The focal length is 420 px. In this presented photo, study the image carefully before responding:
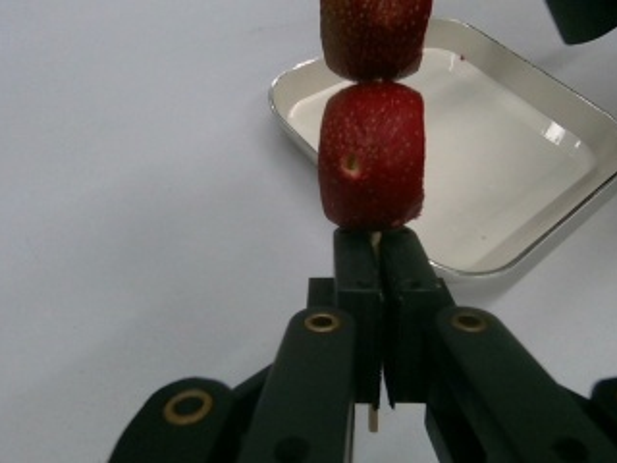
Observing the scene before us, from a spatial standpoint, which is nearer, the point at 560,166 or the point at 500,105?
the point at 560,166

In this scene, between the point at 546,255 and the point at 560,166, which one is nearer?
the point at 546,255

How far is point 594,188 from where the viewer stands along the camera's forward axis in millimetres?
205

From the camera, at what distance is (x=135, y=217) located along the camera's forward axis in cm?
19.2

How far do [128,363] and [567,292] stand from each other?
18.2 centimetres

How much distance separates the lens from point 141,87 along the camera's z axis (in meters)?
0.241

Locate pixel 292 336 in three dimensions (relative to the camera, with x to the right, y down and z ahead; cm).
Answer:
(-0.3, 1.7, 6.8)

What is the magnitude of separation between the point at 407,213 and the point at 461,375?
1.61 inches

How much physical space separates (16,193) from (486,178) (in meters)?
0.225

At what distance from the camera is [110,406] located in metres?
0.147

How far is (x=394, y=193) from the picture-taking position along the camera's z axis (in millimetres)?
86

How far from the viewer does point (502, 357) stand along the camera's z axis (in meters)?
0.060

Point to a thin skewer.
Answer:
[373, 417]

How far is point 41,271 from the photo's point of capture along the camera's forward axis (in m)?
0.175

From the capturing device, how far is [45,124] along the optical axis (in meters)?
0.222

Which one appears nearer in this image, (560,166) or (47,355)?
(47,355)

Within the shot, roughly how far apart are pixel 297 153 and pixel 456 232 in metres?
0.088

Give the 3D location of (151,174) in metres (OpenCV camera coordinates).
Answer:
(-0.076, -0.027, 0.206)
